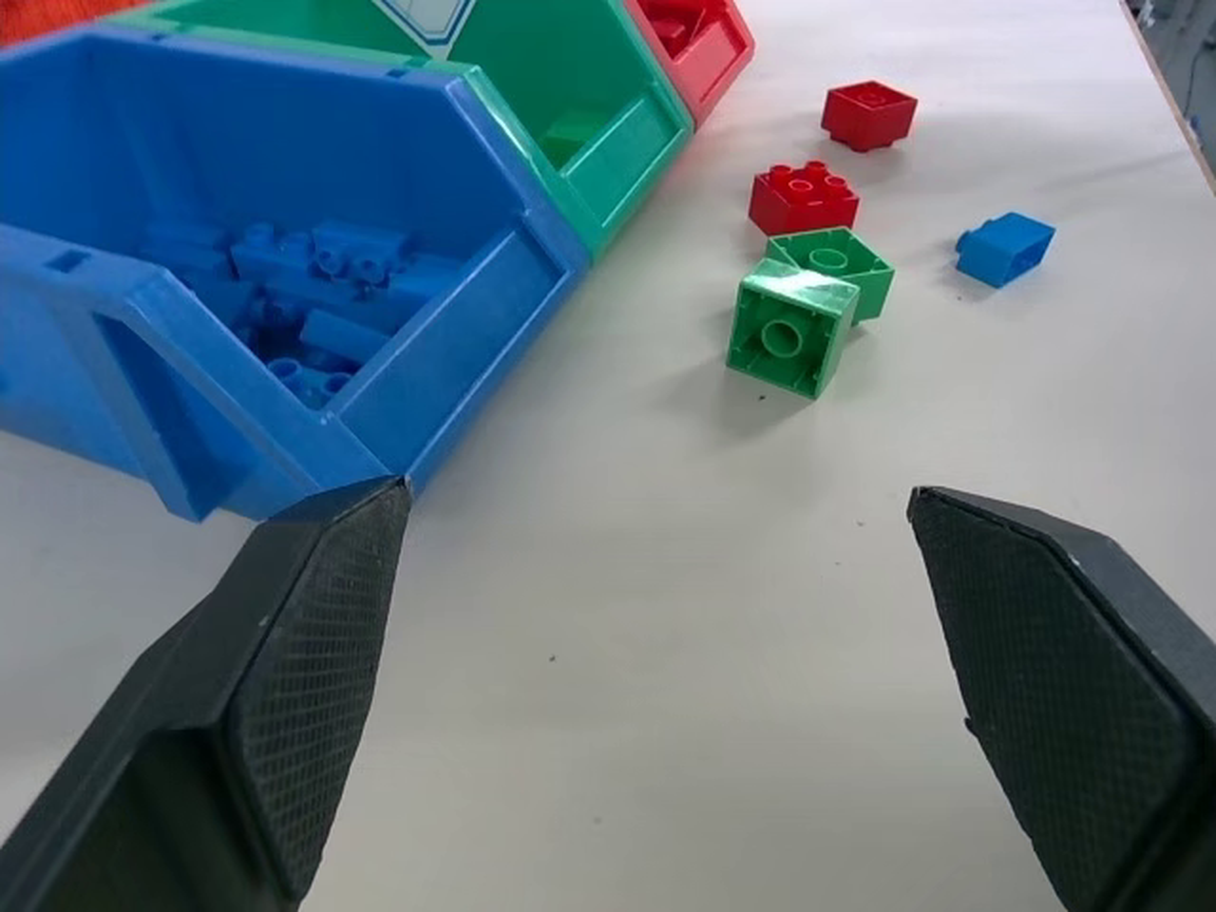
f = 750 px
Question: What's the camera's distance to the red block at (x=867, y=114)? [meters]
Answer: 0.347 meters

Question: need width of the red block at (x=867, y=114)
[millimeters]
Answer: 42 millimeters

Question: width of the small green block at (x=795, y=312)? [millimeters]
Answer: 33 millimeters

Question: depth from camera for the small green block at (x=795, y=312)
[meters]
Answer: 0.220 meters

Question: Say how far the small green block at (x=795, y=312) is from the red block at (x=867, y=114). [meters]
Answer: 0.186 meters

